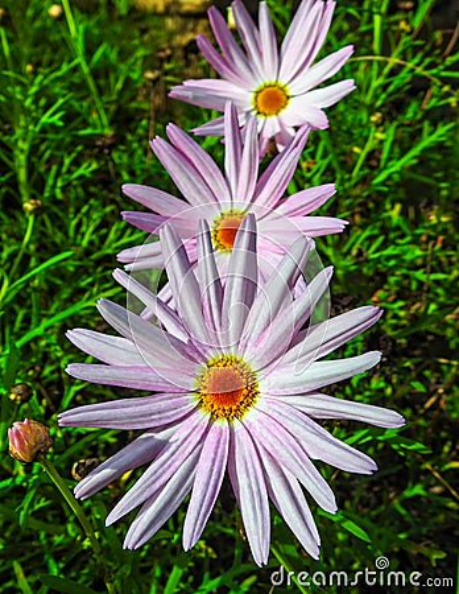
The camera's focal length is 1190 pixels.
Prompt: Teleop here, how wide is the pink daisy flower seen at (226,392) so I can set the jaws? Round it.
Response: 6 centimetres

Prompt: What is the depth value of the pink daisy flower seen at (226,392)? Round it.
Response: 22 centimetres

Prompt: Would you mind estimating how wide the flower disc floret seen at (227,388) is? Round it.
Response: 1 centimetre

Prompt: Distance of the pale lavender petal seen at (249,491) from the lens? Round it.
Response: 20 centimetres

